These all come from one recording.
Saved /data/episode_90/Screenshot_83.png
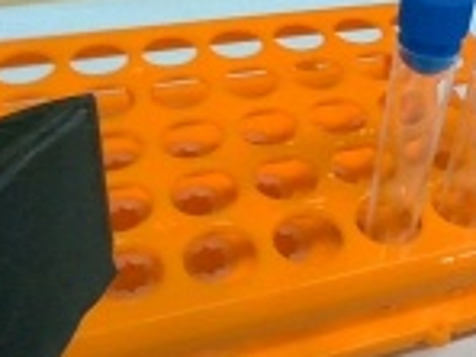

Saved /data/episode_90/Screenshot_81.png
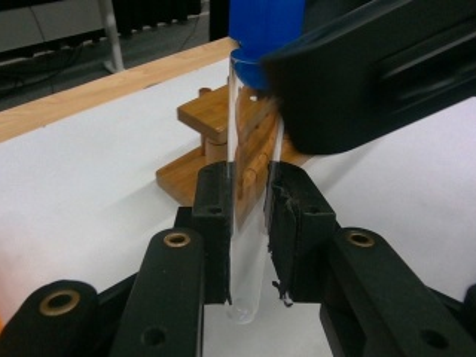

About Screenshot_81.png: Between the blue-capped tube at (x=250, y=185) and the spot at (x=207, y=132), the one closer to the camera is the blue-capped tube at (x=250, y=185).
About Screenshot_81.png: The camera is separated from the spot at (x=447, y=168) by 29.8 centimetres.
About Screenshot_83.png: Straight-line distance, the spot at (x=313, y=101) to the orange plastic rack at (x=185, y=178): 5.0 centimetres.
